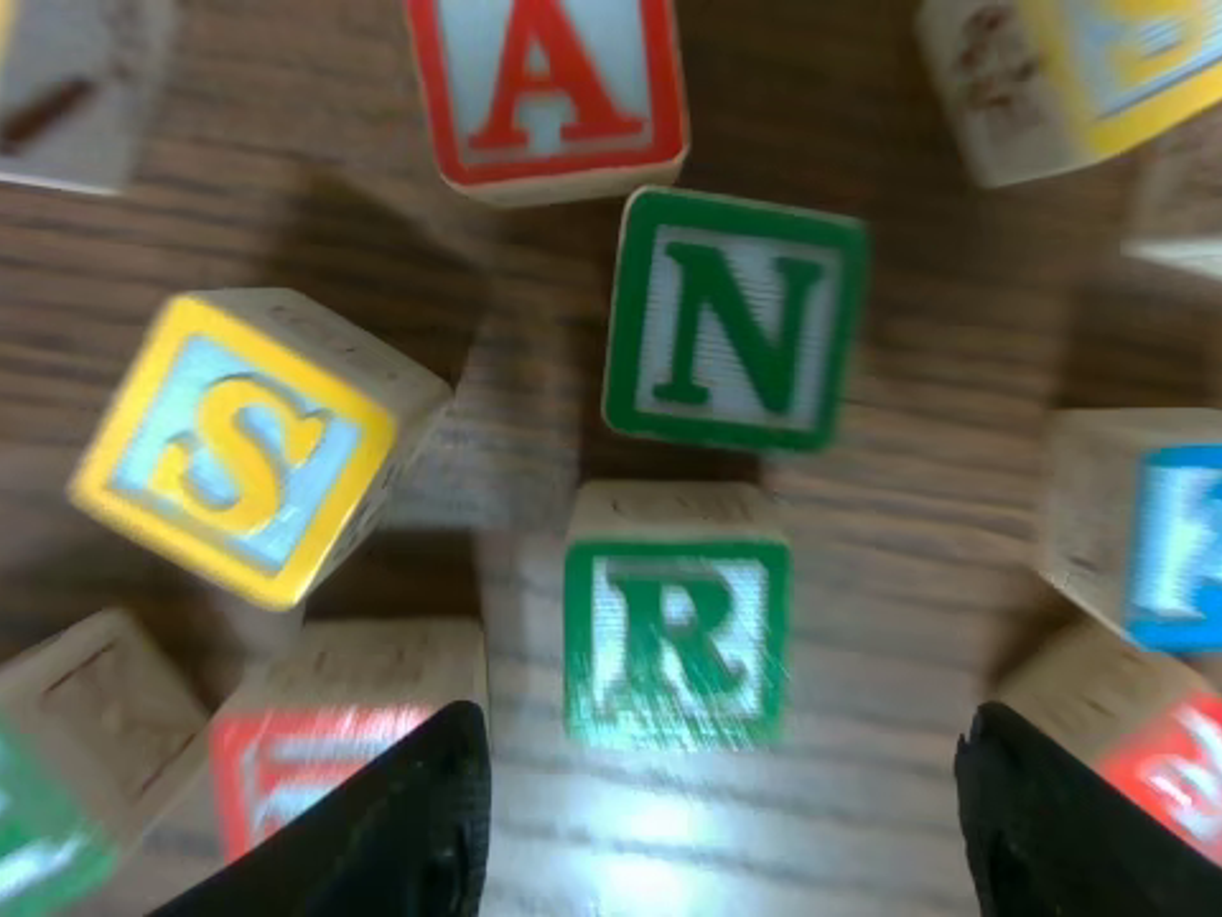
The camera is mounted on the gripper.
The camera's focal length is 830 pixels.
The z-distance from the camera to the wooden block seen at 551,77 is 0.094 m.
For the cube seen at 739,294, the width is 0.030 m.
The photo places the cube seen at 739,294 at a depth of 0.101 m.
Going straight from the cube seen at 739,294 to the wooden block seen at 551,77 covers 0.033 m.
